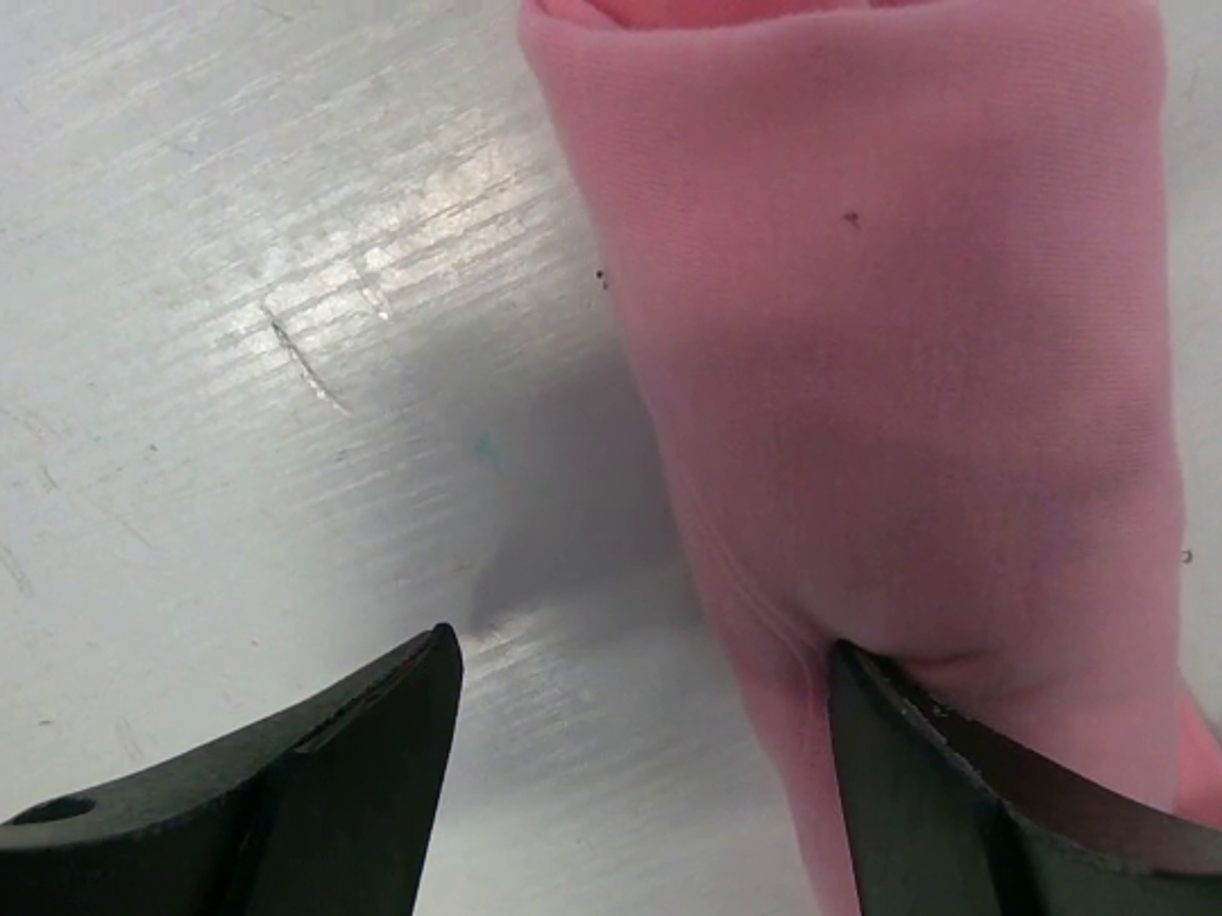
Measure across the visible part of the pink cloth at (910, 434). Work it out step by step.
Real size ≈ 8.6 cm
Opposite edges: (676, 510), (1168, 352)
Size in the image = √((1168 - 676)² + (510 - 352)²) = 517 px
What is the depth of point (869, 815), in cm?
12.2
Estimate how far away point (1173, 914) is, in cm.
4.8
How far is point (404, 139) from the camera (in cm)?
13.1
